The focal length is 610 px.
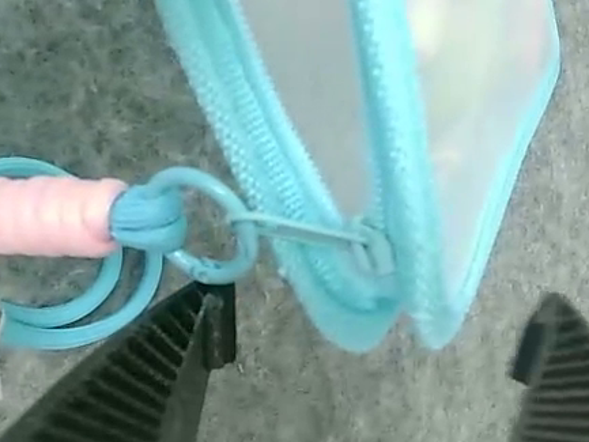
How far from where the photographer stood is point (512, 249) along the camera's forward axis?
0.834 feet

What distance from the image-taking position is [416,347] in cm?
23.5

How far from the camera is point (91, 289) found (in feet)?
0.59

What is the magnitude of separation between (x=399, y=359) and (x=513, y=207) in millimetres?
80

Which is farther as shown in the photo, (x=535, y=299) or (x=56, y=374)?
(x=535, y=299)

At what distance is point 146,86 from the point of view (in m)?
0.19

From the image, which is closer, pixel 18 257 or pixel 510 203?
pixel 18 257

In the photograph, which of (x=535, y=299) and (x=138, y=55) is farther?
(x=535, y=299)

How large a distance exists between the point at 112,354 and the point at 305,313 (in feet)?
0.39

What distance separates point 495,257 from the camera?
0.25 metres

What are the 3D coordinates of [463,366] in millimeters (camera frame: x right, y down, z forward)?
(66, 57, 245)

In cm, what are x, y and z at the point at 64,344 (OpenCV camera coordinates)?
(-6.6, 3.5, 17.7)

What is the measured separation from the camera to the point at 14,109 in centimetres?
17.1

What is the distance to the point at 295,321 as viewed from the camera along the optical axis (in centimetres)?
21.2

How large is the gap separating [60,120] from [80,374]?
0.10 metres

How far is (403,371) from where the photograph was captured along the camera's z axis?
9.15 inches

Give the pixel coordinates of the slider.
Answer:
(365, 249)
